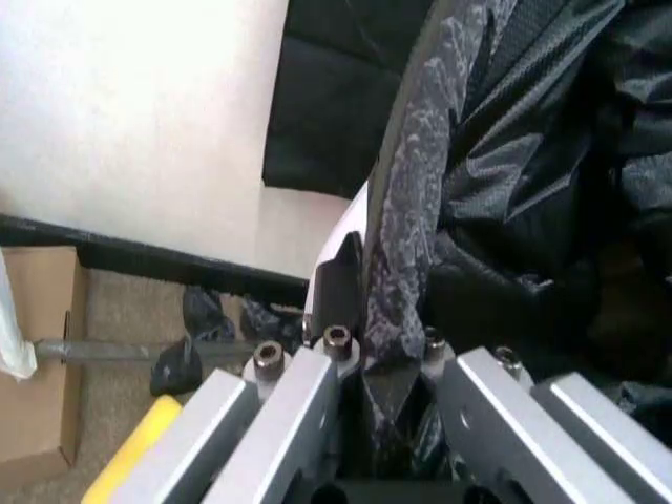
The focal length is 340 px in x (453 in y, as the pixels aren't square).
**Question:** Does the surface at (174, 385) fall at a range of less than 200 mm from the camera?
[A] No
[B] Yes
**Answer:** A

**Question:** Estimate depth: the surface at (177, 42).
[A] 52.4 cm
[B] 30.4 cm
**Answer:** B

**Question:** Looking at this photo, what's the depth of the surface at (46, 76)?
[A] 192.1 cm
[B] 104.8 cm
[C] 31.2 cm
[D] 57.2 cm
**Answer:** C

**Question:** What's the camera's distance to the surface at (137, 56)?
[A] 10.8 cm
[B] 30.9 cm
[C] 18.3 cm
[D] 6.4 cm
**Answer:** B

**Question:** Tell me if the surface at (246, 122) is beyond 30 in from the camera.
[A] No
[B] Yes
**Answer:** A

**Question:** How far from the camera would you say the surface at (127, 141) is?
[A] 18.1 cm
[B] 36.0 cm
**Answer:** B

